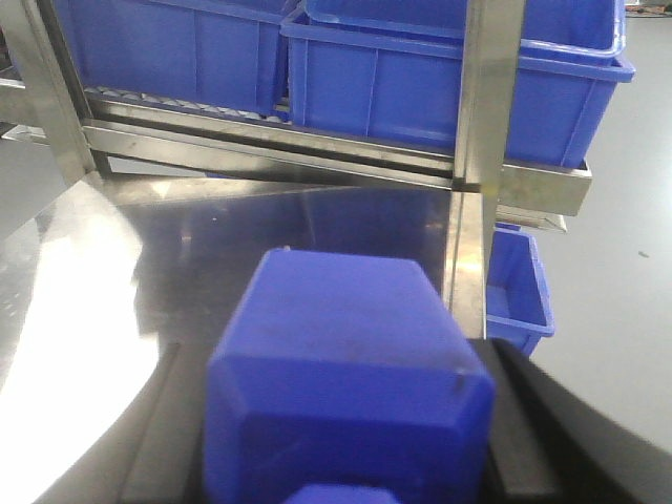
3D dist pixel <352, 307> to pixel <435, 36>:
65.1 cm
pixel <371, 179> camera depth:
73.4 cm
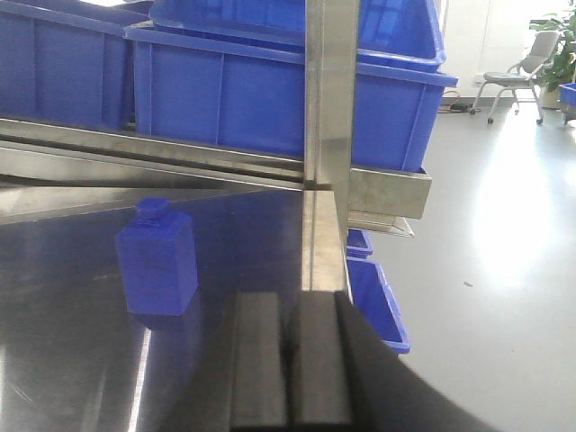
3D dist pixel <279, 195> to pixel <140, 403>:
33.8 cm
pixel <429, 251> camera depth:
199.8 cm
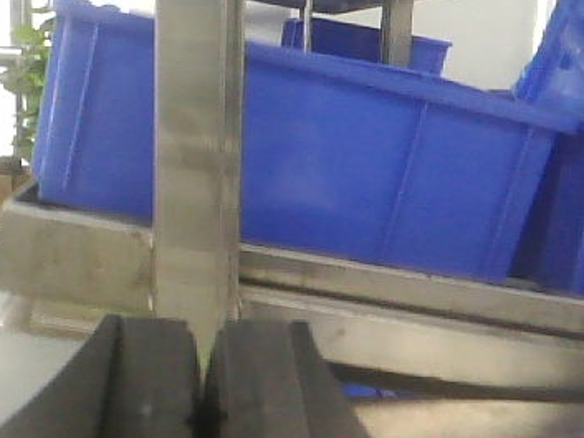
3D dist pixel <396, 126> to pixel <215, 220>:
20.7 cm
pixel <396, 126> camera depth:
70.9 cm
